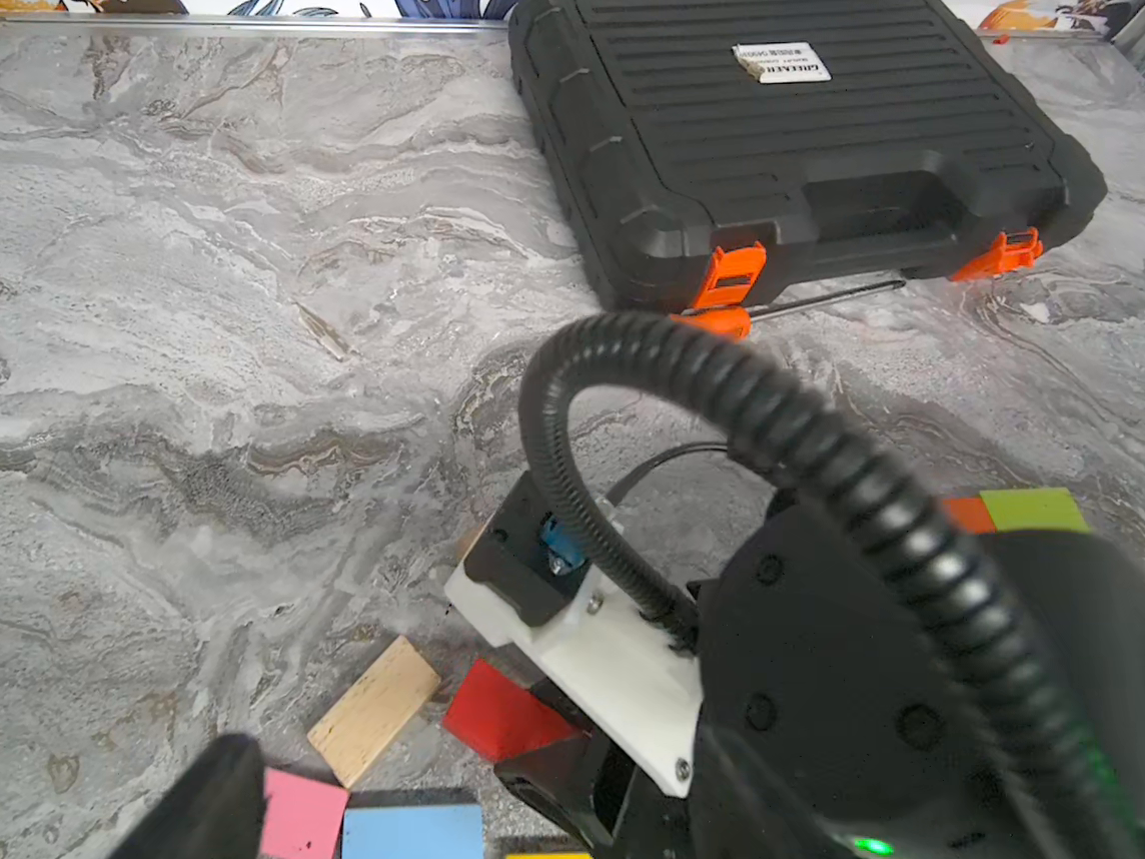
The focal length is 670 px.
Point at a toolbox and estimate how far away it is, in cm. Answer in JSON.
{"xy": [785, 130], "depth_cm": 45.4}
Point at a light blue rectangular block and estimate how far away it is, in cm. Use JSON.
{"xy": [404, 847], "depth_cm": 28.7}
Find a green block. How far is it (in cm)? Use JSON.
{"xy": [1038, 506], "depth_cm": 40.0}
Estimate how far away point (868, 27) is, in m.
0.536
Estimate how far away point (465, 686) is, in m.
0.323
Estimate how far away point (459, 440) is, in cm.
40.0
